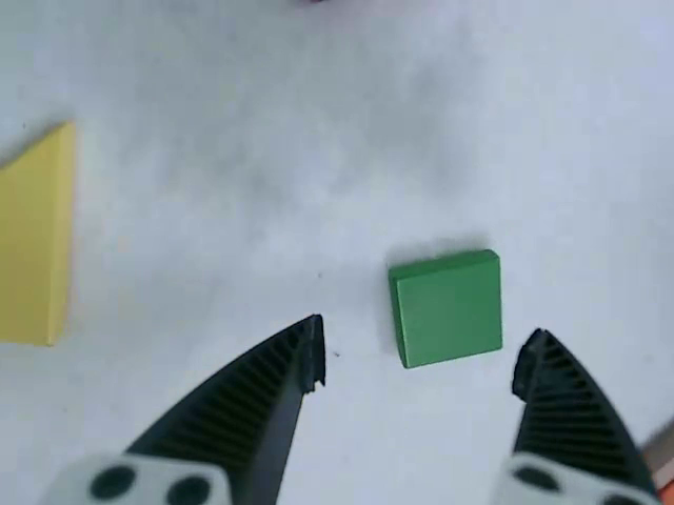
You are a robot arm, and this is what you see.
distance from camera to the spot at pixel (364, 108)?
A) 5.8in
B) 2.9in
A)
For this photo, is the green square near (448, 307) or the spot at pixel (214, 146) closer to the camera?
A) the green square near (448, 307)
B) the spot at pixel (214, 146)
B)
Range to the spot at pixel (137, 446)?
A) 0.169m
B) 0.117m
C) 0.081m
C)
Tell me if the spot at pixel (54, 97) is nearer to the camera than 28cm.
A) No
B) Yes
B)
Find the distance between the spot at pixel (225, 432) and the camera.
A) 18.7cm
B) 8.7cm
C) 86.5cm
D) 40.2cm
B)
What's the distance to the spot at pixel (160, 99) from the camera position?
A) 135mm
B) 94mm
A)
